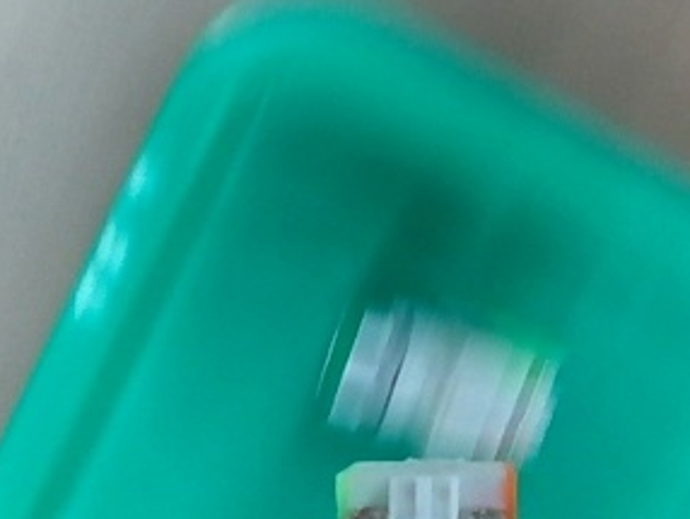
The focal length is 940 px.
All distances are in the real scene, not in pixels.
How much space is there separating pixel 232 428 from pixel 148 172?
80mm

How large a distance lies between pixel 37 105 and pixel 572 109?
5.90 inches

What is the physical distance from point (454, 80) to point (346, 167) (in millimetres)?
38

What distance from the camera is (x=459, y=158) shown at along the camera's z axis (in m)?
0.26

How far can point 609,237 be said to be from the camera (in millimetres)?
277

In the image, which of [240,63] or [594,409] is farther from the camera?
[594,409]

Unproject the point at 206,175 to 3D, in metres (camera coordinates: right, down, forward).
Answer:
(-0.035, -0.022, 0.248)

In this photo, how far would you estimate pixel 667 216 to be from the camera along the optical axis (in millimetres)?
272

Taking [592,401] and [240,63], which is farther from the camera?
[592,401]

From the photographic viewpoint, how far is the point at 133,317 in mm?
260

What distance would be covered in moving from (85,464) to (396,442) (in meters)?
0.09

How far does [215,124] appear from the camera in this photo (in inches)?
9.48

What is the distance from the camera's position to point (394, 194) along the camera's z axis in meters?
0.27

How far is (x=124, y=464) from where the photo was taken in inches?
10.85

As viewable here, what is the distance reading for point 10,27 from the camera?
0.25 metres

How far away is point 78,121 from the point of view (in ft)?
0.84

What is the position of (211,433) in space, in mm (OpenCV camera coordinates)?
(-37, 49, 276)

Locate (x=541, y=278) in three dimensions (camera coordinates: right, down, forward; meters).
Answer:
(0.060, 0.006, 0.281)

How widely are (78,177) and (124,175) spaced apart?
0.01 m

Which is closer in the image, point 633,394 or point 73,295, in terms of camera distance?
point 73,295

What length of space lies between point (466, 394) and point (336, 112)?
0.313 feet
